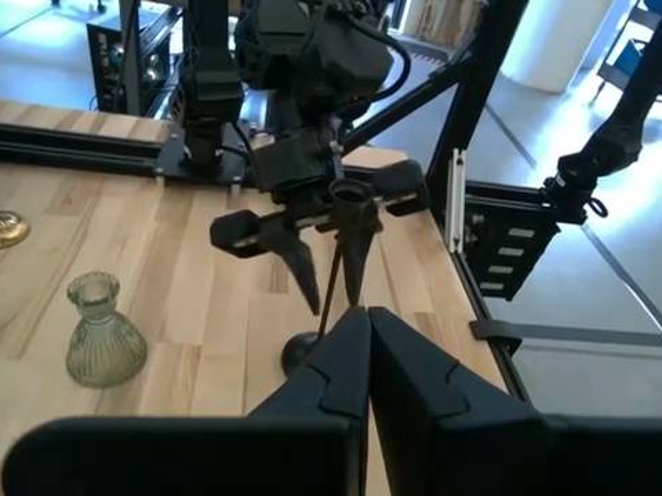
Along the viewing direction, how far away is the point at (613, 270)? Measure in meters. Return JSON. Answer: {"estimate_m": 2.507}
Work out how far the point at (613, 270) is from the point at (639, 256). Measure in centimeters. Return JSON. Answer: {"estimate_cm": 33.4}
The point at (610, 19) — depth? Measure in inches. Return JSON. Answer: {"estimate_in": 178.5}
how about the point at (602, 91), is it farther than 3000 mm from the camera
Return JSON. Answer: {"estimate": true}
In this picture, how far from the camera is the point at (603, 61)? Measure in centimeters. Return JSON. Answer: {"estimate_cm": 471.8}
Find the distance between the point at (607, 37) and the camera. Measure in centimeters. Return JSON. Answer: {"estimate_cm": 462.7}
